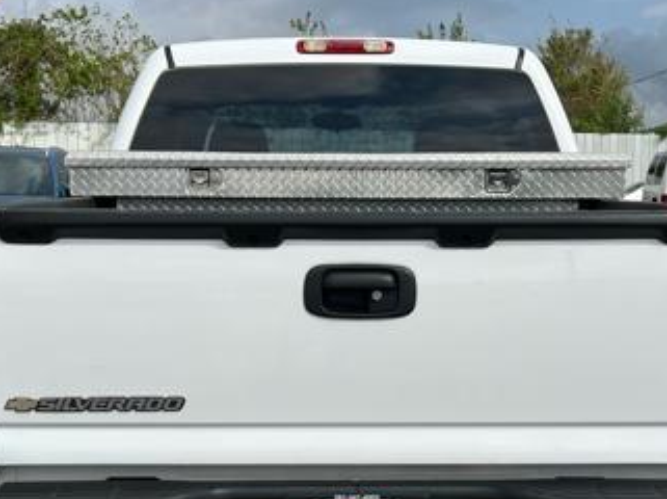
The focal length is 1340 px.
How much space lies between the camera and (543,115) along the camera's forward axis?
5.52 metres

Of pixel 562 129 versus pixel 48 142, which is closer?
pixel 562 129

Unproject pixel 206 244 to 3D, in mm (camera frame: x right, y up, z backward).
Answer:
(-306, 12, -3241)

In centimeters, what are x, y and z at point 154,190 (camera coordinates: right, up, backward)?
(-55, 18, -416)

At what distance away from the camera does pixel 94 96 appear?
153 feet

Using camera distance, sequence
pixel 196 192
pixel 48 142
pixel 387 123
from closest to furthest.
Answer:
pixel 196 192 < pixel 387 123 < pixel 48 142

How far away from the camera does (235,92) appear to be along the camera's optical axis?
17.9 ft

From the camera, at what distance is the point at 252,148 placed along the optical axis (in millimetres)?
5381

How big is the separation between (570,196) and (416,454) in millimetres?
1302

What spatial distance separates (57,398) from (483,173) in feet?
5.16

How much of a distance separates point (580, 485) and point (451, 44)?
2.74 metres

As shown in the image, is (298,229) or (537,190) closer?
(298,229)

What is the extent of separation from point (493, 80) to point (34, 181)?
927 centimetres

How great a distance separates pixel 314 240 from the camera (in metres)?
3.26

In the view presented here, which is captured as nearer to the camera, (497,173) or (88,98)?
(497,173)

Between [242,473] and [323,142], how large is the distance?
2395 mm

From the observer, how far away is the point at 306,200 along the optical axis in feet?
14.4

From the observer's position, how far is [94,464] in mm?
3245

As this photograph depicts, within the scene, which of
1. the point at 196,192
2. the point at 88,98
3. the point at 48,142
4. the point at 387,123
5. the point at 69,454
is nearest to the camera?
the point at 69,454

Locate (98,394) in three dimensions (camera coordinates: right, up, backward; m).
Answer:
(-0.57, -0.35, -3.23)

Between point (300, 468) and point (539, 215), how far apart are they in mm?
852

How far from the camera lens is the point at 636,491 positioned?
3.25 meters

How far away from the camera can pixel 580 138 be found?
1483 inches
